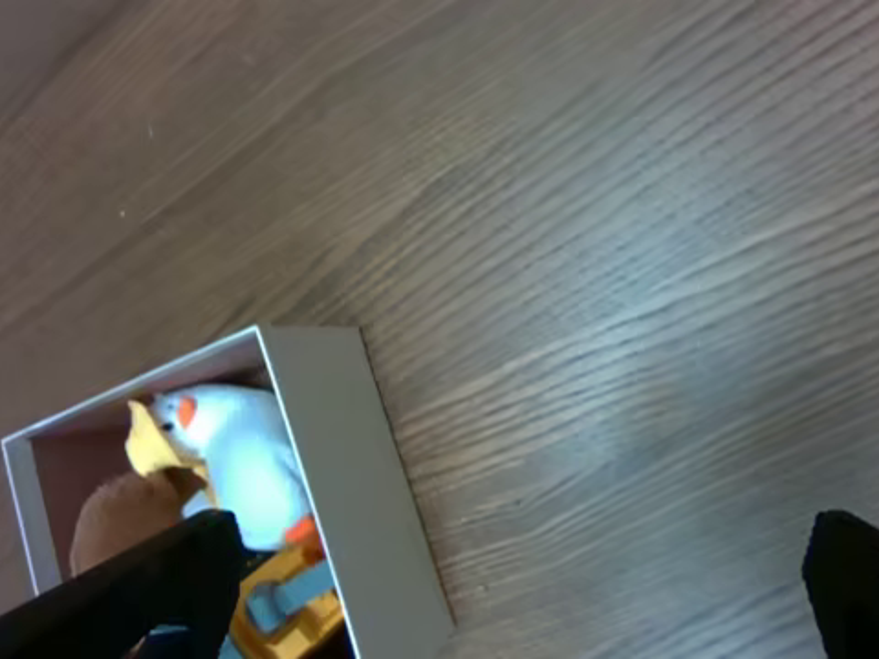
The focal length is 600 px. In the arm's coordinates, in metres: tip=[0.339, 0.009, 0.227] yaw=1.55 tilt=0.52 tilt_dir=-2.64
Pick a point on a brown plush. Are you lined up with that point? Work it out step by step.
Brown plush: pixel (130, 509)
Spot straight below the gripper: (636, 399)
Gap right in the picture: about -0.279 m
Gap up in the picture: about -0.069 m
Picture right, in the arm's axes = (cos(yaw), sin(yaw)) = (cos(1.55), sin(1.55)) = (0.021, 1.000)
Picture up, in the arm's axes = (-sin(yaw), cos(yaw)) = (-1.000, 0.021)
Move = gap right * picture right + gap up * picture up = -0.279 * (0.021, 1.000) + (-0.069) * (-1.000, 0.021) = (0.063, -0.280) m
Goal = tip + move = (0.339, 0.009) + (0.063, -0.280) = (0.402, -0.271) m
Distance to move = sqrt(0.063^2 + (-0.280)^2) = 0.287 m
Lined up (within 0.02 m)? 0.287 >= 0.02, so no
